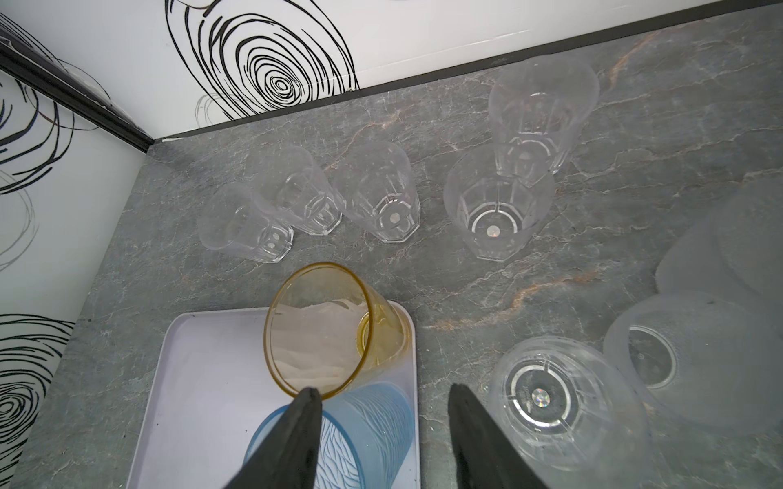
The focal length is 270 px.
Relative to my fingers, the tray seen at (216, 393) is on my left.
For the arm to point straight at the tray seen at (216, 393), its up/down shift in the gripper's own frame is 24 cm down.
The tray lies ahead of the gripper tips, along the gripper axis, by 18 cm.
